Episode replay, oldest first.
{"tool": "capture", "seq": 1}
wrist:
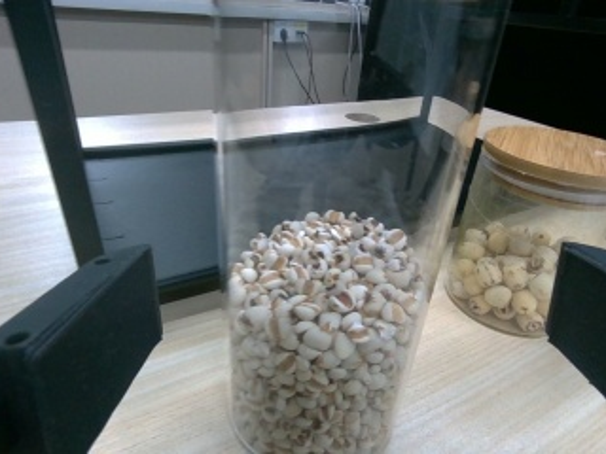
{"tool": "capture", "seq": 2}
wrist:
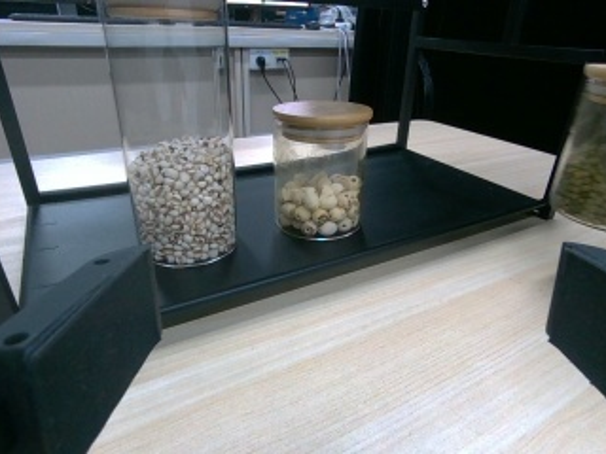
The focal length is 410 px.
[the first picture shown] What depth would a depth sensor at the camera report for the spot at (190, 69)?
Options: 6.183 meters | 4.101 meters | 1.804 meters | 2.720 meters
1.804 meters
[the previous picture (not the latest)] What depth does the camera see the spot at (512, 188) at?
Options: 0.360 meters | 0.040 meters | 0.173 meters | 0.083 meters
0.173 meters
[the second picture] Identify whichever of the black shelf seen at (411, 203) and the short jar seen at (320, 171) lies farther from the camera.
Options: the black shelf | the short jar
the black shelf
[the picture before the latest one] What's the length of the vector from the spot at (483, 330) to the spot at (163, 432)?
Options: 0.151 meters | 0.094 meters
0.151 meters
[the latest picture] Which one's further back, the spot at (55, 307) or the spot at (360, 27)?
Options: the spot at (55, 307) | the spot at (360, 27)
the spot at (360, 27)
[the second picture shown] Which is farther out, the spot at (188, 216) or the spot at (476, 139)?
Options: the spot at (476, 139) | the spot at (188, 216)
the spot at (476, 139)
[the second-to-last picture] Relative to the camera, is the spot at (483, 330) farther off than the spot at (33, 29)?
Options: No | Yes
Yes
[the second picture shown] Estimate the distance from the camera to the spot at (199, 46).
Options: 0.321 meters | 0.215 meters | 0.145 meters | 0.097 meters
0.215 meters
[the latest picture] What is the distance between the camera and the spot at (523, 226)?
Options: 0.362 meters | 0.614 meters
0.362 meters
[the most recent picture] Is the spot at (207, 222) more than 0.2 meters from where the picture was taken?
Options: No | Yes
Yes
